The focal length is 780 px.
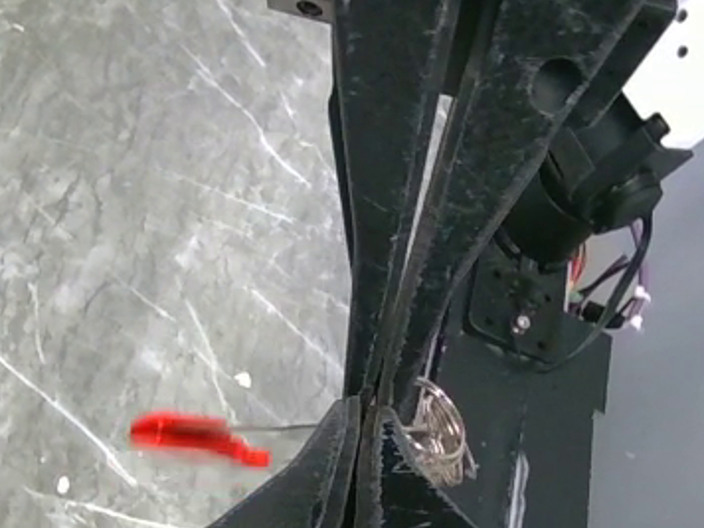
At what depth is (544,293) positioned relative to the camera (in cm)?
52.9

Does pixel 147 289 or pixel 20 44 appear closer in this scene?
pixel 147 289

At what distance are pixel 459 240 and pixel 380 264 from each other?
14 millimetres

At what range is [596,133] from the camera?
1.472 feet

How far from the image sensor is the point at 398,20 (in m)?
0.114

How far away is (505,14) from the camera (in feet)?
0.359

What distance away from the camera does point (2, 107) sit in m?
0.464

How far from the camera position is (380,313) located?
0.140 m

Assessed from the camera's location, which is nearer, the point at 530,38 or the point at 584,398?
the point at 530,38

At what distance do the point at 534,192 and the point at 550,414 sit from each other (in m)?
0.145

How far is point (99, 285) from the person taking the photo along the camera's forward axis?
426mm

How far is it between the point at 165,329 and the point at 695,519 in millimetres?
358

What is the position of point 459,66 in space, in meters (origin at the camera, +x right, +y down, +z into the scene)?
(0.017, -0.030, 0.122)

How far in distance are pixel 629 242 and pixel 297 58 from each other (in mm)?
293

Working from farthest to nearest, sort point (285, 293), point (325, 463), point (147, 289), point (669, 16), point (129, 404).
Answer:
point (285, 293)
point (147, 289)
point (129, 404)
point (669, 16)
point (325, 463)

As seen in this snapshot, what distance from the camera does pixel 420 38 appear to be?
4.51 inches

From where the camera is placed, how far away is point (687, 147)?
433mm

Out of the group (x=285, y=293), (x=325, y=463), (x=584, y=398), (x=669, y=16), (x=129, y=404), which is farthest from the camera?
(x=584, y=398)

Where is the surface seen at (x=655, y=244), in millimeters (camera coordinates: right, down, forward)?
(247, -16, 620)

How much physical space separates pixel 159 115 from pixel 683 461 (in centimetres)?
41.6

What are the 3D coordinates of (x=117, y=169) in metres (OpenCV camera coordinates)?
(-0.138, -0.055, 0.470)

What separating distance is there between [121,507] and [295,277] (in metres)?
0.171

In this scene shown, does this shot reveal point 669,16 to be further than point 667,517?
No
